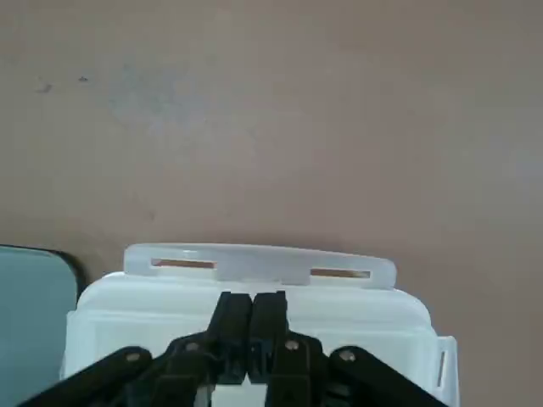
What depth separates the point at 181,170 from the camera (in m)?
0.306

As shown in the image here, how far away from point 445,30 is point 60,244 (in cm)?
41.9

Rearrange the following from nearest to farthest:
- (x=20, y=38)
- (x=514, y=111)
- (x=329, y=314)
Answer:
1. (x=329, y=314)
2. (x=20, y=38)
3. (x=514, y=111)

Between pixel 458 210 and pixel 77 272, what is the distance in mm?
373

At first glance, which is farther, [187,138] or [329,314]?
[187,138]

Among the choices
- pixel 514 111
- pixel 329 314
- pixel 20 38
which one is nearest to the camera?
pixel 329 314

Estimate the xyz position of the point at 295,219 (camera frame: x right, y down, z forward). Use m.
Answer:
(0.021, 0.012, 0.316)

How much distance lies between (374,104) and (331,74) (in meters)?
0.051

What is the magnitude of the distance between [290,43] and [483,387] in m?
0.399

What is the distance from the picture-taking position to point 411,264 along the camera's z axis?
0.326 meters

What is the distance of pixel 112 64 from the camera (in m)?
0.297

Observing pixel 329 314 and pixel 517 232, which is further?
pixel 517 232

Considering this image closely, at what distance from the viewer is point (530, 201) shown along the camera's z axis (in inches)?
13.00

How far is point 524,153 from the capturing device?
12.86 inches

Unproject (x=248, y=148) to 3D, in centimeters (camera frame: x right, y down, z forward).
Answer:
(-2.4, -5.5, 30.9)

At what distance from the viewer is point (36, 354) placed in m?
0.302

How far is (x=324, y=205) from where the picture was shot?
0.317 m

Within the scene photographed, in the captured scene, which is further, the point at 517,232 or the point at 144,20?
the point at 517,232

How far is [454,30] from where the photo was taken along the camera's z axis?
0.315m

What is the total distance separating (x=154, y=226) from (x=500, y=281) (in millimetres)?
349

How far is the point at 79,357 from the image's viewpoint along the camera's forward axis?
20.2cm

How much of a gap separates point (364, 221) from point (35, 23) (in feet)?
1.152

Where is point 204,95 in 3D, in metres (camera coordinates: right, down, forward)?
(-0.065, -0.104, 0.303)
